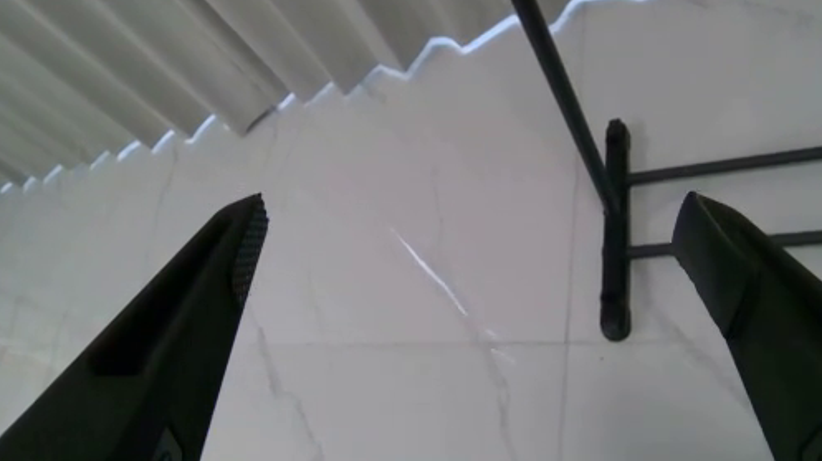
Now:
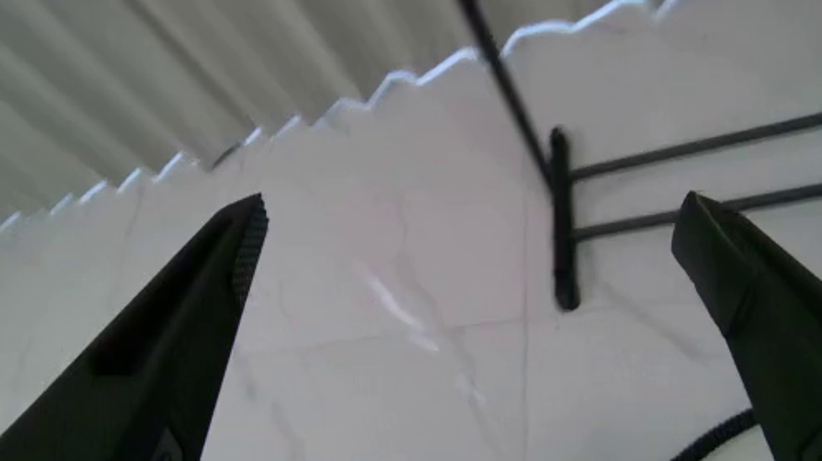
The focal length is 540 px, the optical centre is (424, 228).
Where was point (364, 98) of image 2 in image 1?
[404, 66]
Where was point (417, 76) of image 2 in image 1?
[462, 44]
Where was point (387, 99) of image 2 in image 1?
[429, 69]
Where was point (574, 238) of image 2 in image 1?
[629, 256]
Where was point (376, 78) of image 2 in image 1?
[417, 44]
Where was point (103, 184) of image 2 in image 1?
[137, 143]
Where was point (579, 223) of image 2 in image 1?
[635, 239]
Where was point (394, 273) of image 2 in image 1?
[427, 272]
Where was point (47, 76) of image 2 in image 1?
[76, 34]
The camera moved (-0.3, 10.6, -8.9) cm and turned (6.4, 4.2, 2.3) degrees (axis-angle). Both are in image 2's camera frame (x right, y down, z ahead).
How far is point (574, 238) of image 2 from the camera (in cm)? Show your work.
In image 1: (629, 256)
Lens distortion: small
Without the rotation = (629, 256) rotated by (-6.4, -4.2, -2.3) degrees = (589, 308)
Shift in y = 308 - 238 = 70 px
Pixels from centre = 308 - 228 = 80 px
Depth = (focal length · move down - pixels from centre · move ahead) / shift = (540 · 10.6 - 80 · (-8.9)) / 70 = (5724 - (-712)) / 70 = 6436 / 70 = 91.9 cm
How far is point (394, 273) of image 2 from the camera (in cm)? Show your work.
In image 1: (427, 272)
Lens distortion: small
Without the rotation = (427, 272) rotated by (-6.4, -4.2, -2.3) degrees = (390, 334)
Shift in y = 334 - 273 = 61 px
Pixels from centre = 334 - 228 = 106 px
Depth = (focal length · move down - pixels from centre · move ahead) / shift = (540 · 10.6 - 106 · (-8.9)) / 61 = (5724 - (-943.4)) / 61 = 6667.4 / 61 = 109.3 cm
